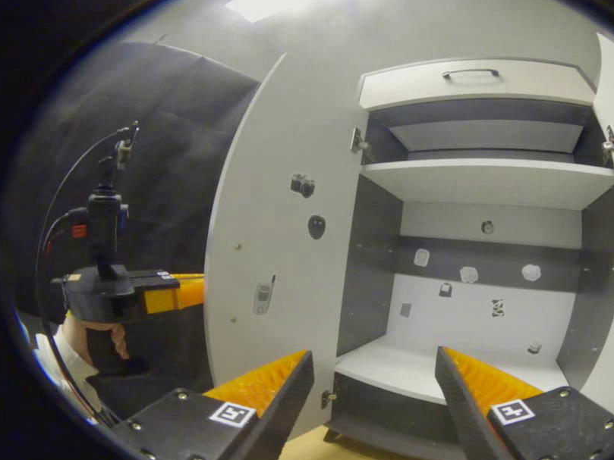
**Give me the range from the camera to pixel <263, 343>. Give it in millimeters. Reply in plain English.**
Looks like 323 millimeters.

**Depth of pixel <207, 319> from the viewer in millimeters? Reply in plain English.**
270 millimeters.

**Would you say pixel <342, 311> or pixel <497, 415> is farther from the camera? Reply in plain English.**
I think pixel <342, 311>.

**Looking at this photo, what's the depth of pixel <502, 185> in millimeters? Reply in plain English.**
That's 349 millimeters.

**how far is it pixel <207, 319> to pixel <342, 311>
Give it in millimeters. Reply in plain English.**
Close to 309 millimeters.

**please estimate depth for pixel <579, 220>
Give it in millimeters. Reply in plain English.**
295 millimeters or so.

